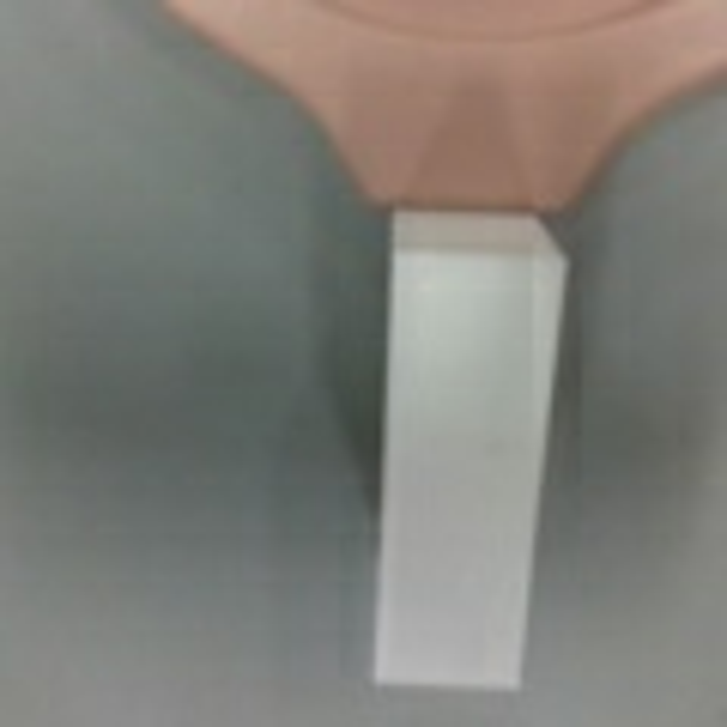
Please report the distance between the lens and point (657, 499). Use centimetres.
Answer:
15.6
